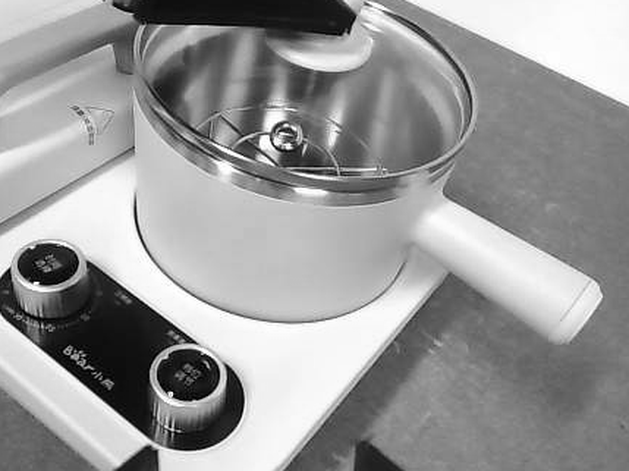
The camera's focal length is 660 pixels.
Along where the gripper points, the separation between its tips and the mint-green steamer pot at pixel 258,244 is 6.8 inches.
